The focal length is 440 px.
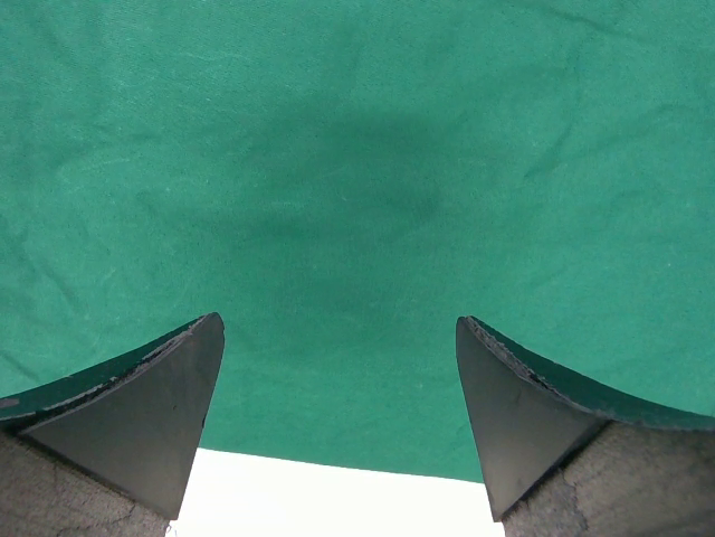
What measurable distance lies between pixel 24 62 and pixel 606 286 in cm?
33.7

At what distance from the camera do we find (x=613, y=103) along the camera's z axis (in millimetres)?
233

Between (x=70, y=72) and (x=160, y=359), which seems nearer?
(x=160, y=359)

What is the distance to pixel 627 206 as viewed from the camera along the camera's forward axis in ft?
0.830

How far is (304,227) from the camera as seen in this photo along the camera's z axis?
0.243 m

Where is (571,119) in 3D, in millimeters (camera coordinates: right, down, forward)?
(116, -83, 234)

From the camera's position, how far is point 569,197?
0.816ft

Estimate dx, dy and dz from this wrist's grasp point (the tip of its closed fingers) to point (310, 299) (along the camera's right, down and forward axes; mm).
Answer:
(-21, -2, 109)

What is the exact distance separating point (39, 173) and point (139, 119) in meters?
0.060

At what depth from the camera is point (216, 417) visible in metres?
0.282

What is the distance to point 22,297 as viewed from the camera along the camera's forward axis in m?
0.245

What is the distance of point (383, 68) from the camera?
0.718ft

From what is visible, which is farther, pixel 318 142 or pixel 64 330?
pixel 64 330

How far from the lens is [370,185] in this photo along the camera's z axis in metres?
0.238

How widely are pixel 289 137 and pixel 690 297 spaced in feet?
0.875

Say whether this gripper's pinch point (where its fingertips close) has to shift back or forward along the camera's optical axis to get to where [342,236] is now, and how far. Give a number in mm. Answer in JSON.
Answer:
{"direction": "forward", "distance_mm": 97}

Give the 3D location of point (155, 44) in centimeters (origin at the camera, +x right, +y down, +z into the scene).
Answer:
(-9.5, -10.9, 20.8)

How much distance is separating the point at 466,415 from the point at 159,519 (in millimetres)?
231

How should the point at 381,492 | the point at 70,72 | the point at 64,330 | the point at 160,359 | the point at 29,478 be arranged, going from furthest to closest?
the point at 381,492, the point at 64,330, the point at 70,72, the point at 160,359, the point at 29,478

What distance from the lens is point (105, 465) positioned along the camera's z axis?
8.1 cm

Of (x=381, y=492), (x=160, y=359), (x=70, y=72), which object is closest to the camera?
(x=160, y=359)

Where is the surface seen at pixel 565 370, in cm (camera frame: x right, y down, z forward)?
(4.6, 2.1, 9.6)

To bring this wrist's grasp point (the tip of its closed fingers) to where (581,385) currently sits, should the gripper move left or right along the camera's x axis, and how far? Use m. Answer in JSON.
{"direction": "right", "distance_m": 0.050}

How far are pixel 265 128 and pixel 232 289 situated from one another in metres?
0.091

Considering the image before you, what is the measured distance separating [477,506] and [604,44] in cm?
31.0

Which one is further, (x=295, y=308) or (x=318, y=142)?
(x=295, y=308)

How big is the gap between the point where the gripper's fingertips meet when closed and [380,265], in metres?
0.109
